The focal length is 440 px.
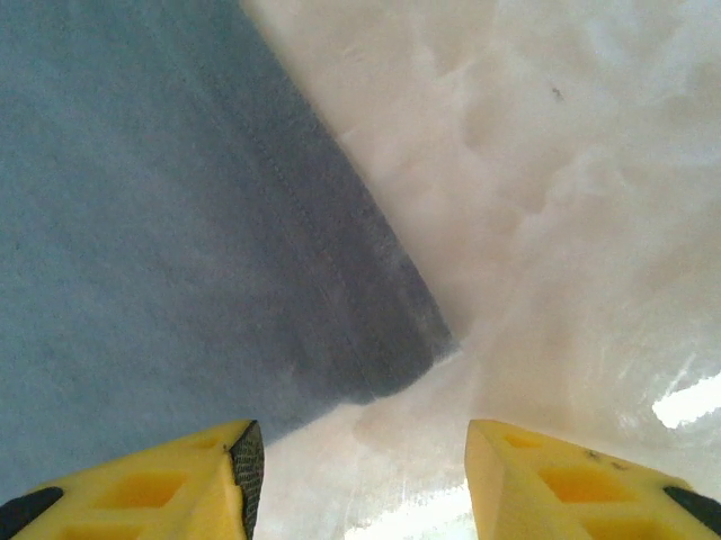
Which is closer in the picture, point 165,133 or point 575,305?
point 575,305

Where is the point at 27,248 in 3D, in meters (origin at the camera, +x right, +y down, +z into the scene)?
(-0.102, -0.008, 0.134)

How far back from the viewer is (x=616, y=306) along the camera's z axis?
0.292 ft

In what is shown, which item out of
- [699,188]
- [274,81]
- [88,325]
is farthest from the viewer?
[88,325]

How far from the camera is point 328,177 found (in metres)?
0.102

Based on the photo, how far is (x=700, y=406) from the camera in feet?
0.288

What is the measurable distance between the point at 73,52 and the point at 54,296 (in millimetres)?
71

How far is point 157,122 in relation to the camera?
113mm

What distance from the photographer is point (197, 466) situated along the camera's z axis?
0.232 ft

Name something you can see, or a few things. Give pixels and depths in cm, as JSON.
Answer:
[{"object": "t-shirt", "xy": [147, 225], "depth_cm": 12.0}]

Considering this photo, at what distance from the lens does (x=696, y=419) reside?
0.088 metres

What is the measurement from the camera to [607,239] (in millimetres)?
87

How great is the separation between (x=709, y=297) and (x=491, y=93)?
5.8cm

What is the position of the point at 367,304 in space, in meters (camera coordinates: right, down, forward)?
(0.002, 0.007, 0.105)

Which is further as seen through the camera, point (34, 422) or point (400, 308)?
point (34, 422)

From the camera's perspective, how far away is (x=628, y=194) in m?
0.085

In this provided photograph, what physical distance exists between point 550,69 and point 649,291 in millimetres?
48

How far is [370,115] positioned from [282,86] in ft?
0.074
